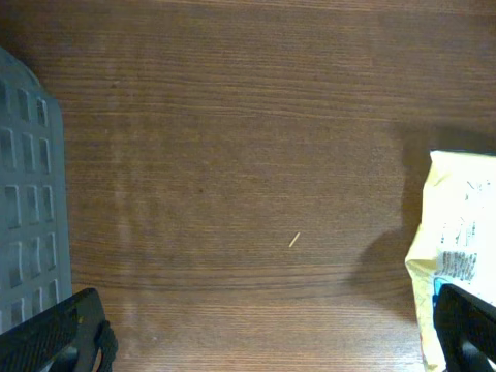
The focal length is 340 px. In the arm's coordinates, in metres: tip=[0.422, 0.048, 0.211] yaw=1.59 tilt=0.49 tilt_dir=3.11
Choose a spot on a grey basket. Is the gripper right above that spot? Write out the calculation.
Grey basket: at (5, 265)
Spot straight below the gripper: (264, 230)
Gap right in the image ≈ -0.158 m
Gap up in the image ≈ -0.012 m
Image right, in the arm's axes = (cos(yaw), sin(yaw)) = (cos(1.59), sin(1.59)) = (-0.019, 1.000)
Image up, in the arm's axes = (-sin(yaw), cos(yaw)) = (-1.000, -0.019)
Move = gap right · image right + gap up · image up = -0.158 · (-0.019, 1.000) + (-0.012) · (-1.000, -0.019) = (0.015, -0.158) m
Target = tip + move = (0.422, 0.048) + (0.015, -0.158) = (0.437, -0.110) m
Distance to move = √(0.015² + (-0.158)²) = 0.159 m
Lined up (within 0.02 m)? 0.159 ≥ 0.02, so no
